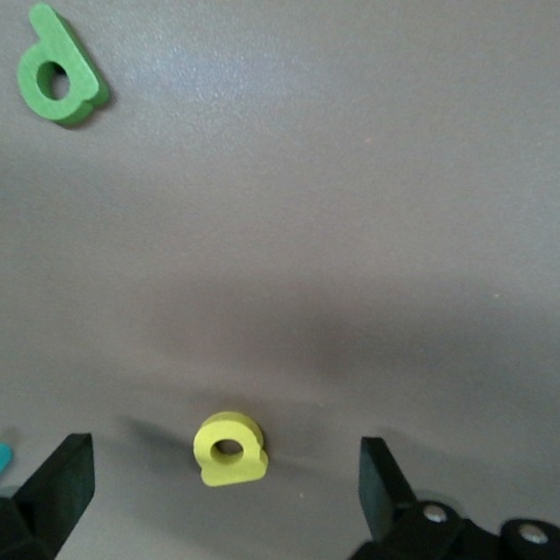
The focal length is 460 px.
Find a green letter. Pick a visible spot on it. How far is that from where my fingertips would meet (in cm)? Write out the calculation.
Where the fingertips would meet: at (230, 448), depth ≈ 16.4 cm
Green letter: at (59, 47), depth ≈ 14.2 cm
Ahead = object depth − fingertip depth = 14.2 − 16.4 = -2.2 cm
Right of the fingertips ≈ -5.3 cm
Down from the fingertips ≈ -13.4 cm
Straight-line distance = √(ahead² + right² + down²) = √((-2.2)² + (-5.3)² + (-13.4)²) = 14.6 cm
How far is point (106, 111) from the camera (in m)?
0.152
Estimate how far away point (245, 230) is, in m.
0.155
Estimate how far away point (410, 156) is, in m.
0.146
